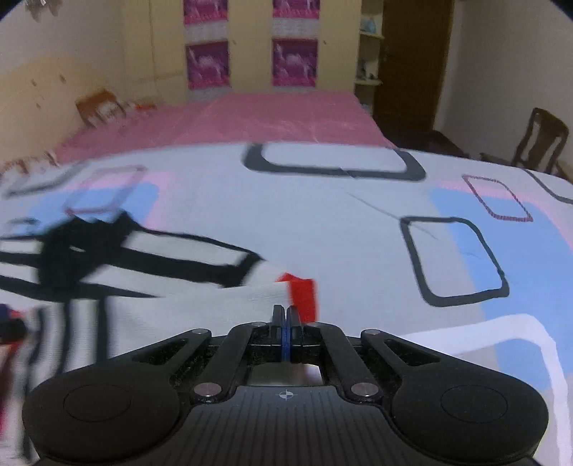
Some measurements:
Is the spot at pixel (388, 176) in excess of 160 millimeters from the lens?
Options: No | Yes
Yes
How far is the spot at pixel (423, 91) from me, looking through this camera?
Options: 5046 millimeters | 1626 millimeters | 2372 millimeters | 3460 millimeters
2372 millimeters
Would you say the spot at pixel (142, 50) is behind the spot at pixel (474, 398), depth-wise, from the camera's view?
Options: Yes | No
Yes
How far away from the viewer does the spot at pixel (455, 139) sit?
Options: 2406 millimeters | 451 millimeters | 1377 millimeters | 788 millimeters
2406 millimeters
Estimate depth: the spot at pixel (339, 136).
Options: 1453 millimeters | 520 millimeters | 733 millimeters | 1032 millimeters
1032 millimeters
